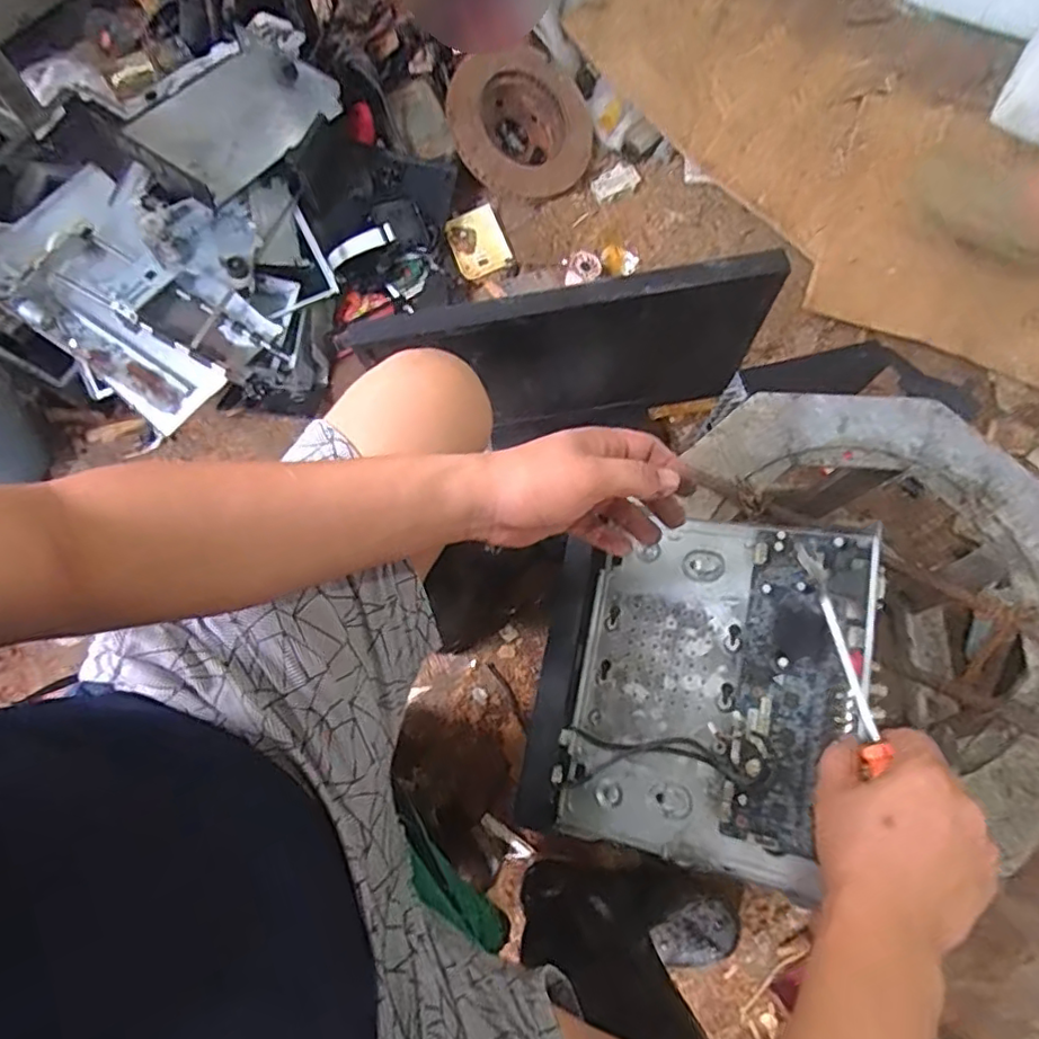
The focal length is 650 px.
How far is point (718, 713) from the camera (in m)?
0.46
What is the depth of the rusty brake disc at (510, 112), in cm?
108.8
